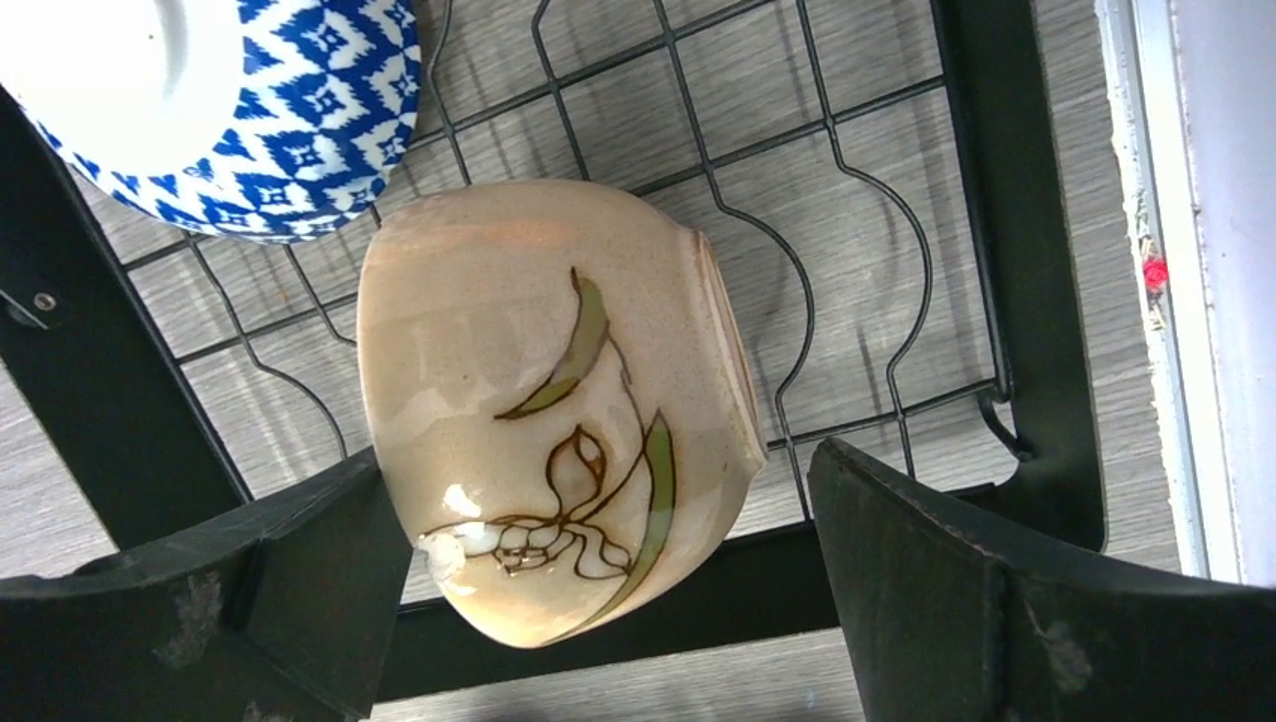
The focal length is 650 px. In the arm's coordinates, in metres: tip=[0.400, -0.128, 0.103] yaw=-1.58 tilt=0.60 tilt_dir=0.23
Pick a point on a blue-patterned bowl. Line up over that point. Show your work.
Blue-patterned bowl: at (246, 139)
Spot straight below the gripper: (616, 447)
Error right in the picture ~ -0.098 m
Error up in the picture ~ 0.069 m
Picture right, in the arm's axes = (cos(yaw), sin(yaw)) = (cos(-1.58), sin(-1.58)) = (-0.009, -1.000)
Picture up, in the arm's axes = (-sin(yaw), cos(yaw)) = (1.000, -0.009)
Move = error right * picture right + error up * picture up = -0.098 * (-0.009, -1.000) + 0.069 * (1.000, -0.009) = (0.070, 0.097) m
Target = tip + move = (0.400, -0.128) + (0.070, 0.097) = (0.470, -0.031) m
Distance to move = sqrt(0.070**2 + 0.097**2) = 0.120 m
Already lined up (within 0.02 m)? 0.120 >= 0.02, so no
